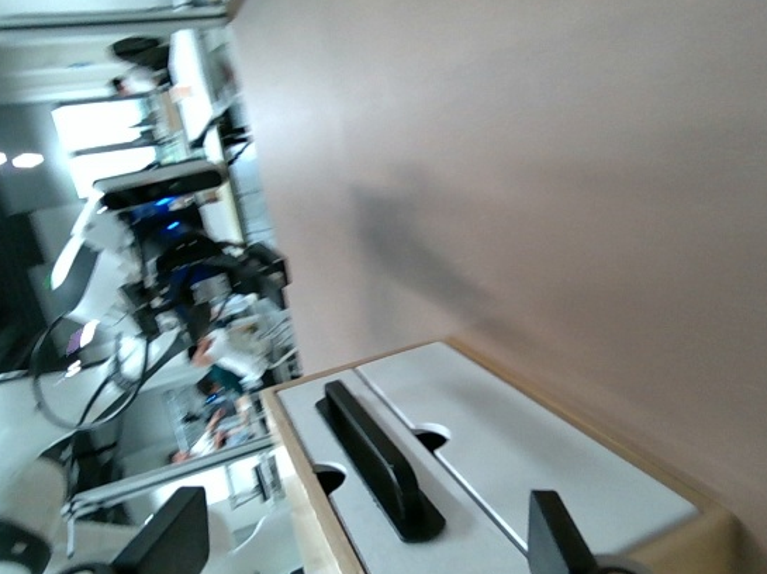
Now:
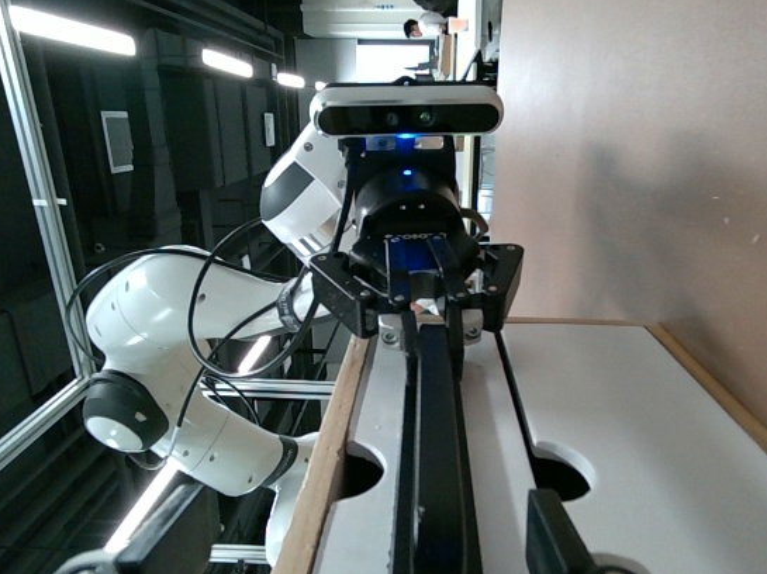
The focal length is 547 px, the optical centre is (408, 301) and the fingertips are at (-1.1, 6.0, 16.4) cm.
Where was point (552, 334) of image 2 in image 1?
[389, 362]
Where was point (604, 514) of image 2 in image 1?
[459, 448]
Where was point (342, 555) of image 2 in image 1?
[351, 511]
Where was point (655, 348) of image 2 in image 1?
[453, 352]
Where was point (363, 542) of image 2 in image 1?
[357, 502]
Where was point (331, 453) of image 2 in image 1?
[309, 473]
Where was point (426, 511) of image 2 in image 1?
[393, 464]
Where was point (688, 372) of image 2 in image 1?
[475, 361]
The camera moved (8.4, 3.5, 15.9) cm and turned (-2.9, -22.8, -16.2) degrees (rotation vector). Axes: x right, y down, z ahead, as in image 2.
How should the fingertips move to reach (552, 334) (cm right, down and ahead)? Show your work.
Same point in image 1: (389, 362)
Lens distortion: small
Without the rotation = (389, 362) rotated by (2.9, 22.8, 16.2) degrees = (598, 361)
Disparity in x = 598 - 552 = 46 px
Pixels from centre = 598 - 408 = 190 px
Depth = (focal length · move right - pixels from centre · move ahead) / disparity = (547 · 8.4 - 190 · 15.9) / 46 = (4594.8 - 3021) / 46 = 1573.8 / 46 = 34.2 cm
Right of the camera = (x - centre x) · depth / focal length = (552 - 408) · 34.2 / 547 = 9.0 cm
Down from the camera = (y - centre y) · depth / focal length = (334 - 301) · 34.2 / 547 = 2.1 cm
Offset = (right, down, depth) - fingertips = (9.0, 2.1, 34.2) - (-1.1, 6.0, 16.4) = (10.1, -3.9, 17.8) cm
If I closed now, would that point be between the fingertips? no
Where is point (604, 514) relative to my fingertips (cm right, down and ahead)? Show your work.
Same point in image 1: (459, 448)
Lens distortion: too large to triangulate
Estimated depth ≈ 18.7 cm
Right of the camera = (x - centre x) · depth / focal length = (604 - 408) · 18.7 / 547 = 6.7 cm
Down from the camera = (y - centre y) · depth / focal length = (514 - 301) · 18.7 / 547 = 7.3 cm
Offset = (right, down, depth) - fingertips = (6.7, 7.3, 18.7) - (-1.1, 6.0, 16.4) = (7.8, 1.3, 2.3) cm
If I closed now, would that point be between the fingertips? no
